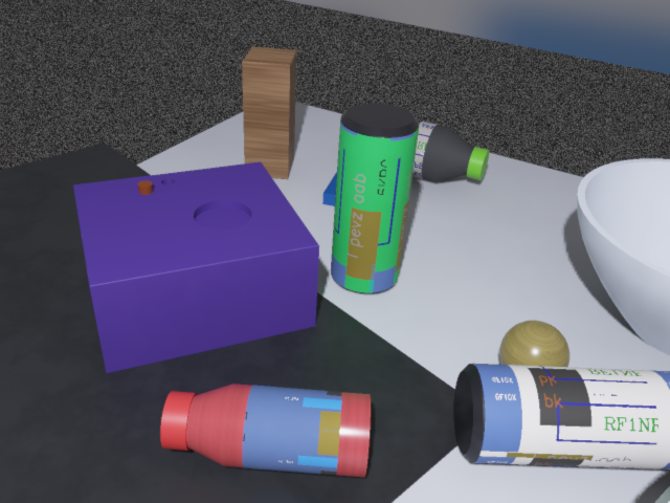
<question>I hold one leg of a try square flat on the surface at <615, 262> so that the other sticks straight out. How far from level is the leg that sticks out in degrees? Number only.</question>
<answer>19</answer>
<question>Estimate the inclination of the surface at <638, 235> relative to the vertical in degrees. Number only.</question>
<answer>37</answer>
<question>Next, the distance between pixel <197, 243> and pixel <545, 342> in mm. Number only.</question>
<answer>223</answer>
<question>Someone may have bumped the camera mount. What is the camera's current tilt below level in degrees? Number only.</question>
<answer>34</answer>
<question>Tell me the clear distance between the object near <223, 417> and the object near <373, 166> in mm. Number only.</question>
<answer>128</answer>
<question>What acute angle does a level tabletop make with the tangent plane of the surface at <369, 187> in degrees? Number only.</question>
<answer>90</answer>
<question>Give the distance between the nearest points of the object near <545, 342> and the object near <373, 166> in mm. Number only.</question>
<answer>99</answer>
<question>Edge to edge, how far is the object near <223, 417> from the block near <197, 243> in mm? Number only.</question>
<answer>56</answer>
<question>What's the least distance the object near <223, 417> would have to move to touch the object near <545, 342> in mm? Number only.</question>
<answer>98</answer>
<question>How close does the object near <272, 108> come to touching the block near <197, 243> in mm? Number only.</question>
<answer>105</answer>
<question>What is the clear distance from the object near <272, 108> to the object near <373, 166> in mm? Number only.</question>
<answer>146</answer>
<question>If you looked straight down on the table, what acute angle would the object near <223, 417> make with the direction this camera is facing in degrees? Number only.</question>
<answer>89</answer>
